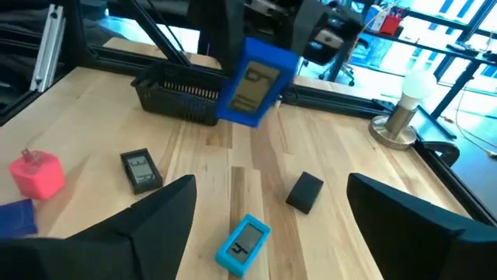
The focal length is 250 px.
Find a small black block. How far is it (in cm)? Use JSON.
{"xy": [305, 191], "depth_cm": 35.5}
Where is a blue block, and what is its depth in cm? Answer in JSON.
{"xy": [255, 80], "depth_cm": 15.0}
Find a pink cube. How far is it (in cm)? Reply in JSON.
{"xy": [36, 174], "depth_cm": 25.4}
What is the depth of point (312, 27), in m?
0.19
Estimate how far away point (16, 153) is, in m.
0.31
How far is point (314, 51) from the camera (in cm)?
24.3
